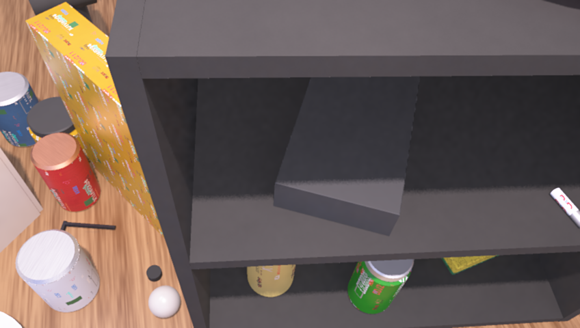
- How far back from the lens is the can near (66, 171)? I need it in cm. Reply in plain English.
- Roughly 66.9 centimetres.
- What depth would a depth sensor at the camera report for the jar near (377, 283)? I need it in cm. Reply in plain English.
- About 58.7 centimetres from the camera.
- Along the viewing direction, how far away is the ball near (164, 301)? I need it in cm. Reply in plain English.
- Estimated at 64.0 centimetres.
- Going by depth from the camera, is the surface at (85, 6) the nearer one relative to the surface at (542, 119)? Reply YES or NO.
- NO
